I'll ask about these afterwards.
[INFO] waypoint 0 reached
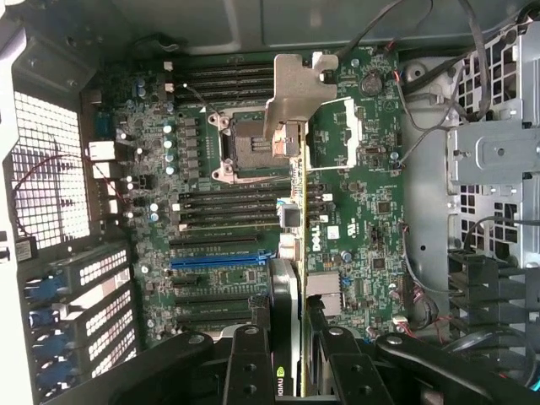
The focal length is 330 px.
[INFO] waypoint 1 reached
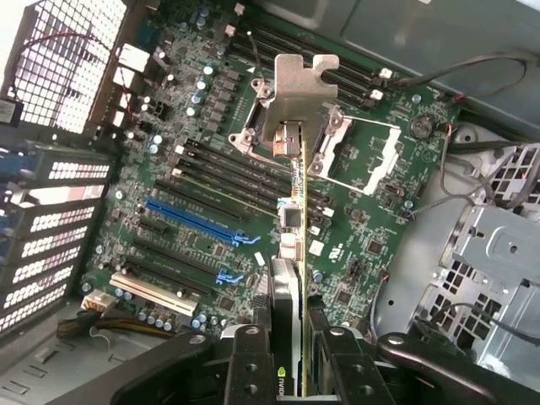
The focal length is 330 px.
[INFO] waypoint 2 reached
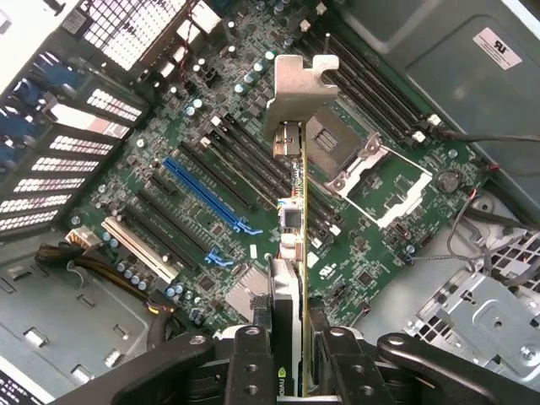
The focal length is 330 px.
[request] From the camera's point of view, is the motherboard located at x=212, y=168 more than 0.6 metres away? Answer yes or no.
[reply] No
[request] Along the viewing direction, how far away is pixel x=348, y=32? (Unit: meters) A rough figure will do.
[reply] Approx. 0.31 metres
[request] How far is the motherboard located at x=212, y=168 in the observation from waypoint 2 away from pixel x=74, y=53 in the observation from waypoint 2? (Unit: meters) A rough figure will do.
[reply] Approx. 0.14 metres
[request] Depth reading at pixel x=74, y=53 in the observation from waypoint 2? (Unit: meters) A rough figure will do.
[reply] Approx. 0.21 metres
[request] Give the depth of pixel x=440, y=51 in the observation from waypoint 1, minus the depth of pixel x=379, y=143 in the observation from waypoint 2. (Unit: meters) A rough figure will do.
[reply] -0.06 metres
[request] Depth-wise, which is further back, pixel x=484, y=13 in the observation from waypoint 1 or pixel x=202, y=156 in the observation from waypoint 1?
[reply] Pixel x=202, y=156 in the observation from waypoint 1
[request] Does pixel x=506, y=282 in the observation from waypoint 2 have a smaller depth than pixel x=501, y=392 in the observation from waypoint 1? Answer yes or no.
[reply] No
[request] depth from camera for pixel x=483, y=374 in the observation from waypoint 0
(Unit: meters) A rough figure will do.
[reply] Approx. 0.08 metres
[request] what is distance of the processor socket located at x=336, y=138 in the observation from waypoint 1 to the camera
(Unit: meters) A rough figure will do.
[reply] Approx. 0.31 metres
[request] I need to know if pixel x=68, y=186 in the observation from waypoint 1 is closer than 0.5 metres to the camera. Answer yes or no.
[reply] Yes
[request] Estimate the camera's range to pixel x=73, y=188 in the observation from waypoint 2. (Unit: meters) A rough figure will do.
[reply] Approx. 0.30 metres
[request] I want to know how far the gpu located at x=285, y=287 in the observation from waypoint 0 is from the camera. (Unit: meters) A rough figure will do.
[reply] Approx. 0.14 metres
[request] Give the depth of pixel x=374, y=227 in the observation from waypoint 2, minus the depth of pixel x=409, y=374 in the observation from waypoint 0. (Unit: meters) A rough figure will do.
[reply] 0.24 metres
